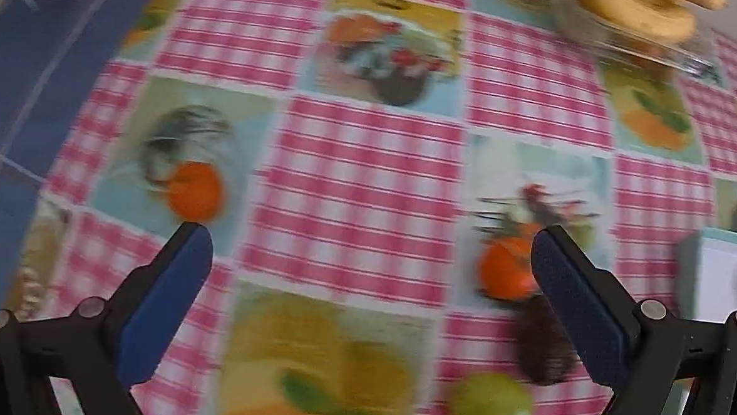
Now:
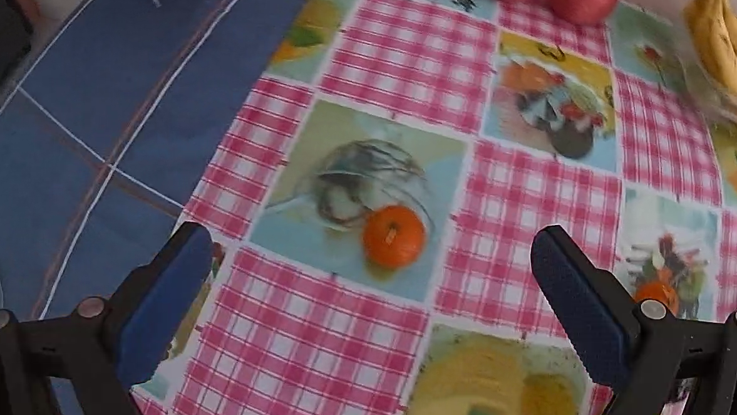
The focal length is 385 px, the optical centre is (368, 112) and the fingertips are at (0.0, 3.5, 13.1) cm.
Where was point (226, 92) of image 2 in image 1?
[82, 79]
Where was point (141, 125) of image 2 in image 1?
[22, 117]
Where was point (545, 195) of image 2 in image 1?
[366, 146]
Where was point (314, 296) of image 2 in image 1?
[135, 253]
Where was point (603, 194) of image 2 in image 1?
[441, 141]
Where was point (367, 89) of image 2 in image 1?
[195, 60]
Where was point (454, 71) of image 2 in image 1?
[278, 33]
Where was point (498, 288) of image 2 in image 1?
[308, 245]
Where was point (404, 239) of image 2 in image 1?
[193, 191]
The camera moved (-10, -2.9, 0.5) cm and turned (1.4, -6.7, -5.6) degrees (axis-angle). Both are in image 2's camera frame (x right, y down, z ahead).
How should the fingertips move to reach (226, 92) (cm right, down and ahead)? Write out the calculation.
Match in image 1: (82, 79)
Lens distortion: too large to triangulate
Depth by eye ≈ 29.0 cm
Right of the camera ≈ -11.2 cm
Down from the camera ≈ -1.6 cm
Offset = (right, down, depth) - fingertips = (-11.2, -1.6, 29.0) - (0.0, 3.5, 13.1) = (-11.2, -5.1, 15.9) cm
Between the fingers? no
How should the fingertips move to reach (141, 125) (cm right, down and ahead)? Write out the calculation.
Match in image 1: (22, 117)
Lens distortion: too large to triangulate
Depth by eye ≈ 27.1 cm
Right of the camera ≈ -18.2 cm
Down from the camera ≈ 1.1 cm
Offset = (right, down, depth) - fingertips = (-18.2, 1.1, 27.1) - (0.0, 3.5, 13.1) = (-18.2, -2.4, 14.0) cm
Between the fingers? no
